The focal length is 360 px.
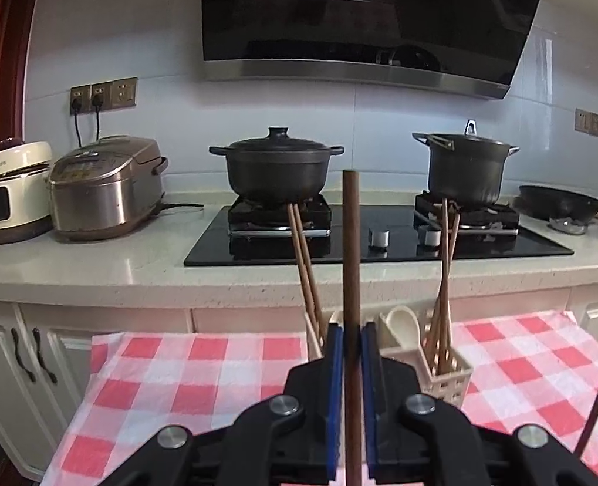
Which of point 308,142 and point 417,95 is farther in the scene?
point 417,95

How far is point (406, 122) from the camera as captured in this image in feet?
3.46

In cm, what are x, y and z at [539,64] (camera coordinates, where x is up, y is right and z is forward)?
(67.0, 85.1, 99.3)

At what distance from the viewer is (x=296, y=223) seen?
0.35 m

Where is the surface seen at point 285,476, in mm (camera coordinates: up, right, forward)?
(-50, -5, 66)

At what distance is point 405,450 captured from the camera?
0.218 feet

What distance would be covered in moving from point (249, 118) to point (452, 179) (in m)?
0.61

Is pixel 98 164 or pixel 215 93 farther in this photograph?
pixel 215 93

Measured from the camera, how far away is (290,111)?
1034 millimetres

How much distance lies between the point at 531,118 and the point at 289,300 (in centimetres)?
112.8

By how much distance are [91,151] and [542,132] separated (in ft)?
4.68

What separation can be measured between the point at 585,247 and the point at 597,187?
2.487 feet

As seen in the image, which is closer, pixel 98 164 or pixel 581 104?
pixel 98 164

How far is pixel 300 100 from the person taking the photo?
102.5 cm

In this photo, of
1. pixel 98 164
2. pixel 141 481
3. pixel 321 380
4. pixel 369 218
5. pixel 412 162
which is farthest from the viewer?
pixel 412 162

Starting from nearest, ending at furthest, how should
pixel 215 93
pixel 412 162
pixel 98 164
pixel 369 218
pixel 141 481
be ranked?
pixel 141 481, pixel 98 164, pixel 369 218, pixel 215 93, pixel 412 162

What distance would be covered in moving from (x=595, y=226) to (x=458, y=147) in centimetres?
64.3

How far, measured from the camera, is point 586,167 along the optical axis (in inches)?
43.73

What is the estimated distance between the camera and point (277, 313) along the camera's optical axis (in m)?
0.56

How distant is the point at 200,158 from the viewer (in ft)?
3.48

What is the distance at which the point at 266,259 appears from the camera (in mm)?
617

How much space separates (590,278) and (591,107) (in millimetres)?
975

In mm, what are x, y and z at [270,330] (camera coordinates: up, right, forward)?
(-140, -47, 571)
